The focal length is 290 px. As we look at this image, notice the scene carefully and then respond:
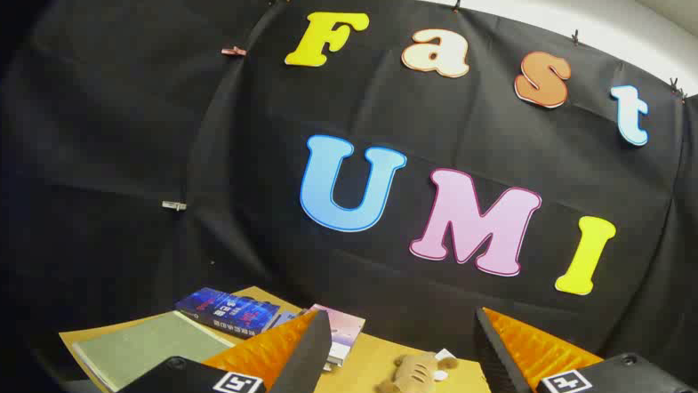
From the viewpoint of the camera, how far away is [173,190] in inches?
42.60

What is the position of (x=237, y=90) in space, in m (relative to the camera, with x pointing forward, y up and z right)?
(1.190, 0.543, -0.530)

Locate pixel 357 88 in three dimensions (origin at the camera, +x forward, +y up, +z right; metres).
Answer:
(1.010, 0.454, 0.018)

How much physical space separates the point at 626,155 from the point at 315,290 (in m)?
1.267

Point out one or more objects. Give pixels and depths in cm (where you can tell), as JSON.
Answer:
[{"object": "green book", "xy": [138, 349]}, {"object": "small tan plush toy", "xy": [413, 378], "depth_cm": 53.5}, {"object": "pink booklet", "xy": [345, 329], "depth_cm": 70.0}, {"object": "blue book", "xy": [228, 309], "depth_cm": 71.5}]

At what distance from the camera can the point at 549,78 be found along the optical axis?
77.6cm

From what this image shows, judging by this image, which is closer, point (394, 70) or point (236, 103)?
point (394, 70)

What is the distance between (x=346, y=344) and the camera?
61.7 cm

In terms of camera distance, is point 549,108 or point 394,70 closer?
point 549,108

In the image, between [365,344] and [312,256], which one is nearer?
[365,344]

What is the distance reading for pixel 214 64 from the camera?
108.2 cm

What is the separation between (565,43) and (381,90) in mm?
781

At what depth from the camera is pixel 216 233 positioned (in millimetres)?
1160

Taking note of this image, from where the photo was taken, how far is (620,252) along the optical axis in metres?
0.656

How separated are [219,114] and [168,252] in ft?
2.317

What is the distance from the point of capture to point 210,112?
3.793 feet

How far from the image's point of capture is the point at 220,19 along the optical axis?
0.968 m

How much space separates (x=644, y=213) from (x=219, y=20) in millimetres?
1924
